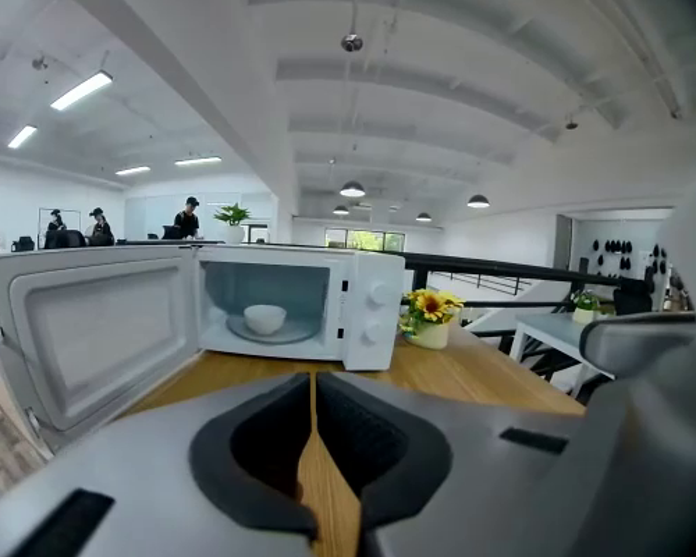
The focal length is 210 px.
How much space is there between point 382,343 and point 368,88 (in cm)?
412.3

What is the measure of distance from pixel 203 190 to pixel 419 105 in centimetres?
511.2

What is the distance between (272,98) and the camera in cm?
250.0

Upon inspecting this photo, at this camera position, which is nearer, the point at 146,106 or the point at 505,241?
the point at 146,106

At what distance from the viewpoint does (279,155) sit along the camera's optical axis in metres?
3.514

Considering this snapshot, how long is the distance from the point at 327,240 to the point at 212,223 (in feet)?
11.272

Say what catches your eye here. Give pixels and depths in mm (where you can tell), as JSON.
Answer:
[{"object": "strip lamps", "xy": [89, 91]}, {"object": "microwave", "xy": [284, 314], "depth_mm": 487}]

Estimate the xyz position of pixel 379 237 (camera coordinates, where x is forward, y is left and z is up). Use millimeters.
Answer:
(6674, -1015, 1304)

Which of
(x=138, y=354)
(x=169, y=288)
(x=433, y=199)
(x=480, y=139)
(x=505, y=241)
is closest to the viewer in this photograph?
(x=138, y=354)

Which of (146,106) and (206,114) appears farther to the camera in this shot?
(146,106)

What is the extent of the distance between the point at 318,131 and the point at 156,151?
379.0cm

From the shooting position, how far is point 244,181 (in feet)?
14.489

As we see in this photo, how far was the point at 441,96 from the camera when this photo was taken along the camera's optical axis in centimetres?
278.4

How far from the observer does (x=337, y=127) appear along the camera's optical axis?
3.944 meters

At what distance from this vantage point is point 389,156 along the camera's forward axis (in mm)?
4970

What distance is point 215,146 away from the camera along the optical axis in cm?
354.1

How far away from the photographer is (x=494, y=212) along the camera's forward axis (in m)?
5.285

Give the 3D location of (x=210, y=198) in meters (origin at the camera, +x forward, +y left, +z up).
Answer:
(4.252, 3.309, 1.986)
